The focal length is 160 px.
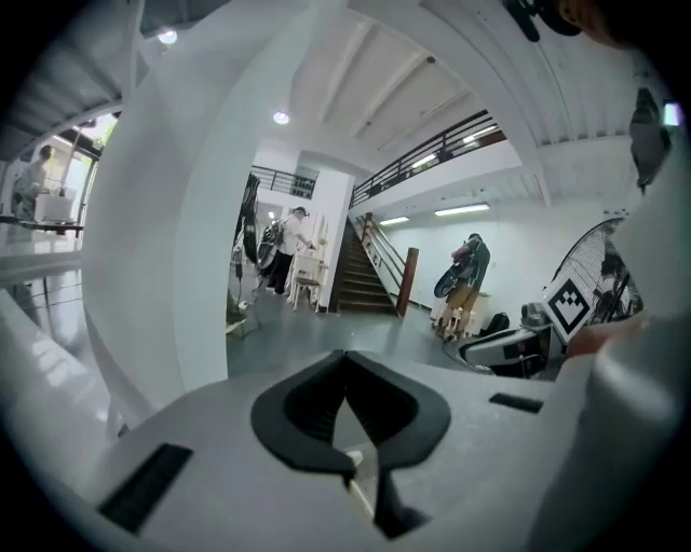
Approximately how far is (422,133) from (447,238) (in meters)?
4.312

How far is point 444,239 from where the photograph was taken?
12.511ft

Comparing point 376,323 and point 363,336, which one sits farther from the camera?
point 376,323

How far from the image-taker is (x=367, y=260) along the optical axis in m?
4.314

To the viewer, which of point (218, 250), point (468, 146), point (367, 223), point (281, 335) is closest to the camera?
point (218, 250)

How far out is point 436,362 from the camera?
4.650 feet

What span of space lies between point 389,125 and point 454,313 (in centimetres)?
684.7

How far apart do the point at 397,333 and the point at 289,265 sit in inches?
85.93

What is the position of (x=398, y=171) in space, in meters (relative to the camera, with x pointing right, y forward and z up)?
(1.511, 3.964, 2.804)

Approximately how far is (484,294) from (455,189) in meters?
2.056

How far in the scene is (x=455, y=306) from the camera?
2.172 metres

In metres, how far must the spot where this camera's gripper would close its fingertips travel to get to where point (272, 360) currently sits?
1.266

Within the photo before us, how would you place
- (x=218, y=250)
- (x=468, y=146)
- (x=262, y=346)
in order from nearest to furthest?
1. (x=218, y=250)
2. (x=262, y=346)
3. (x=468, y=146)

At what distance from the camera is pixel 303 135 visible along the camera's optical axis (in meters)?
5.558

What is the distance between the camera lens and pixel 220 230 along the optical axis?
29.4 centimetres

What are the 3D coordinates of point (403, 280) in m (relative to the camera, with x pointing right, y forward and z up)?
(1.150, 3.068, -0.159)

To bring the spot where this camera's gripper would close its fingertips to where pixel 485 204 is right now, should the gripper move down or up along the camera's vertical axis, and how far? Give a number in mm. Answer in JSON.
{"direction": "up", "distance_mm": 1313}

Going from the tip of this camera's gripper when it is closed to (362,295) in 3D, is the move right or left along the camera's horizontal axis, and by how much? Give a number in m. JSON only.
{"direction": "right", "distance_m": 0.334}

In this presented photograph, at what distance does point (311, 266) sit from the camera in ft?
8.684

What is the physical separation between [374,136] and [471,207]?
565.8 cm

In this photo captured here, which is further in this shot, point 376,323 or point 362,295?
point 362,295

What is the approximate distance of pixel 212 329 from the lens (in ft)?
0.996

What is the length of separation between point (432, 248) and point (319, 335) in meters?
3.901

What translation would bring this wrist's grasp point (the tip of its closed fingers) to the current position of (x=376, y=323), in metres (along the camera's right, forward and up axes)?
(0.470, 2.245, -0.720)

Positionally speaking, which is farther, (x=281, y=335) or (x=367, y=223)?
(x=367, y=223)

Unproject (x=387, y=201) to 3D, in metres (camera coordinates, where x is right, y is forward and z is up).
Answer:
(1.172, 4.181, 1.978)

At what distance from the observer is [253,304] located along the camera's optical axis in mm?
2107
